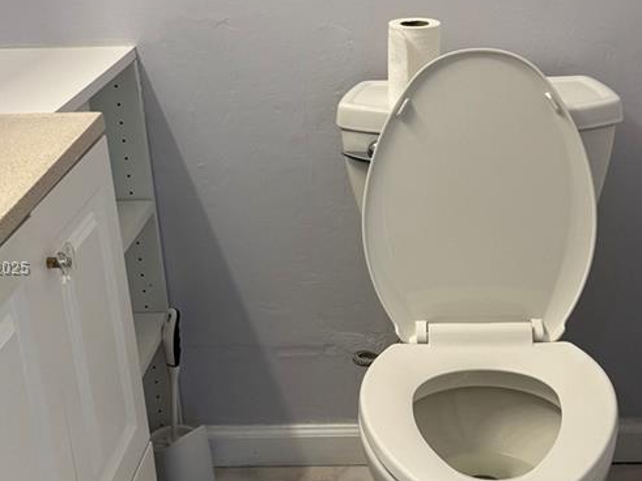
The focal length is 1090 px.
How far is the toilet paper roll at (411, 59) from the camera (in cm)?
171.8
